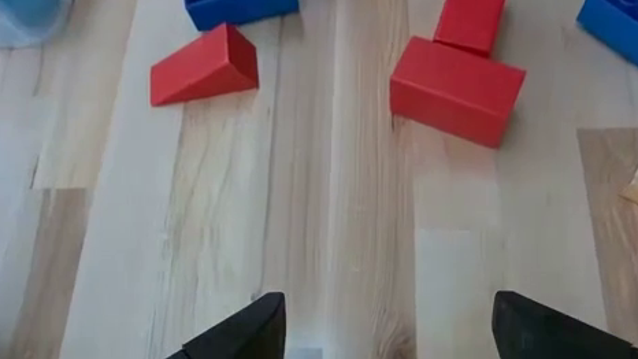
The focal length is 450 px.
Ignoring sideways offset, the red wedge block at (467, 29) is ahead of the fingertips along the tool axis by 5.9 inches.
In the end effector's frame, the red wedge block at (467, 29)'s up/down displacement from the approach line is 3.1 inches up.
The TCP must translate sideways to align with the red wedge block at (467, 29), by 2.0 inches to the right.
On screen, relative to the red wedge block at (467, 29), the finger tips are lower.
